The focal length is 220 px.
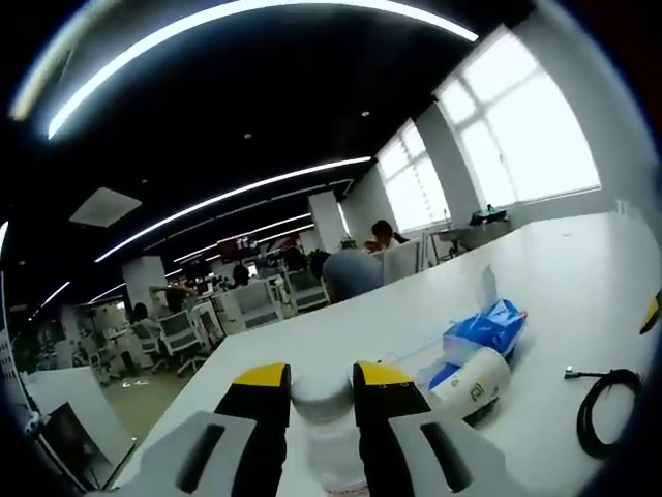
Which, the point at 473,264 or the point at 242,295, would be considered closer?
the point at 473,264

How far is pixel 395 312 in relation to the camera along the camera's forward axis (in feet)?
2.12

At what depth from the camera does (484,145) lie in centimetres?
181.7

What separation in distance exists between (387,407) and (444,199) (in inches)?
138.17

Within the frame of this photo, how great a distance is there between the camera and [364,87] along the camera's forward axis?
7.441 ft

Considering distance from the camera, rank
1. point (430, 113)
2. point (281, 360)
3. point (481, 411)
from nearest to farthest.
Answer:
point (481, 411) < point (281, 360) < point (430, 113)

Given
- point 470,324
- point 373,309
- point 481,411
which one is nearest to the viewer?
point 481,411

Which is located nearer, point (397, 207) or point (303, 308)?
point (303, 308)

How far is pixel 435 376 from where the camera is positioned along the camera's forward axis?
284mm

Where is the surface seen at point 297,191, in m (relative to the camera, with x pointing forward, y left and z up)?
(5.021, 0.719, 1.719)

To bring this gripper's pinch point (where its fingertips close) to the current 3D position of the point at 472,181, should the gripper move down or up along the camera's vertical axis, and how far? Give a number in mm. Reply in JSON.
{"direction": "up", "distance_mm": 1095}

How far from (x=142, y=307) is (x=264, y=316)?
2.17 m

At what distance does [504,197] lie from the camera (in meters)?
1.83

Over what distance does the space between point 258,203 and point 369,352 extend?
16.501 ft

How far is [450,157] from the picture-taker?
97.17 inches

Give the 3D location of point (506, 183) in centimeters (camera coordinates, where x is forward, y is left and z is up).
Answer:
(173.5, -202.2, 89.5)

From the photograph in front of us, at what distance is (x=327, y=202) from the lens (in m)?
5.20

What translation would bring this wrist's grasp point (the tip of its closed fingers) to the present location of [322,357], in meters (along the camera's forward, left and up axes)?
(0.378, 0.010, -0.181)

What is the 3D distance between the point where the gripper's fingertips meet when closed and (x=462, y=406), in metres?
0.18

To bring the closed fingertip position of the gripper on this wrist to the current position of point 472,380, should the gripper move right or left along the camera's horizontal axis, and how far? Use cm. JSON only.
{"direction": "right", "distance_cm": 16.0}

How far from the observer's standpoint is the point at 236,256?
3.24m

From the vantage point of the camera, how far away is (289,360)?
1.751 ft

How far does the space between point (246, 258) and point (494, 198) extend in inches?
143.24

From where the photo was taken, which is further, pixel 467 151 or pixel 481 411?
pixel 467 151

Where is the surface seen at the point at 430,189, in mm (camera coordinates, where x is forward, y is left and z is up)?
(3226, -1724, 1217)

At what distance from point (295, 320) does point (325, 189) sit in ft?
15.91

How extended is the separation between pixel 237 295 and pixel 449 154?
3.38 meters
